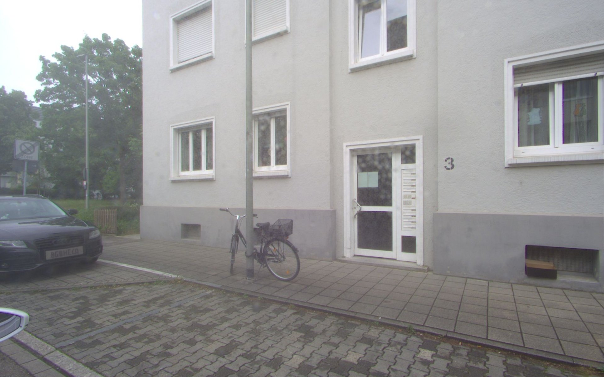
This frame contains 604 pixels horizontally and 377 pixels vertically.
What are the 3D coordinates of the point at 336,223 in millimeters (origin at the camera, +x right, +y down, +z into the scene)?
(693, 582, 6375)

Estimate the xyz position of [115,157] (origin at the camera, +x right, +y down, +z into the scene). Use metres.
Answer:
(-21.46, -4.02, 35.45)

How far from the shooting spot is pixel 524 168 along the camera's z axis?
4.67 metres

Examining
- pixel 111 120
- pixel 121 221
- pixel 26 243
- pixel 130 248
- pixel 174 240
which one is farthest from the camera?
pixel 111 120

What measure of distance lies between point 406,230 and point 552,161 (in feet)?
8.03

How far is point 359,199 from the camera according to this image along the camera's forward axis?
636cm

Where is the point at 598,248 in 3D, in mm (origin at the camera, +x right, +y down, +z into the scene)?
(3990, 709, 4157)

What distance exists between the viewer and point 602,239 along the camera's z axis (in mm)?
4147

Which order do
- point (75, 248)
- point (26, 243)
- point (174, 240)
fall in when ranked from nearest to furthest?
point (26, 243) < point (75, 248) < point (174, 240)

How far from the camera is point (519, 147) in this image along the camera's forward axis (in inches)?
192

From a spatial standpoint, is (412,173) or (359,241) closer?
(412,173)

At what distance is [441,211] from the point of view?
17.4ft

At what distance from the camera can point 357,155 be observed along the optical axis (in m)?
6.41

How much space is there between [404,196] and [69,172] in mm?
49241

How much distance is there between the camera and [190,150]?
31.1 feet

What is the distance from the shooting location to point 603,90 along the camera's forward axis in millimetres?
4364

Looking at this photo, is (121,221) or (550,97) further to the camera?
(121,221)

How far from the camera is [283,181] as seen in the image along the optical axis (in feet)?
22.9

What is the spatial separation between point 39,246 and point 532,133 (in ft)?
27.6

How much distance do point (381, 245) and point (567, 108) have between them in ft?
11.9

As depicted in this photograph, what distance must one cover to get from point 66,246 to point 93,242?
52cm

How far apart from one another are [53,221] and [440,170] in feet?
23.6
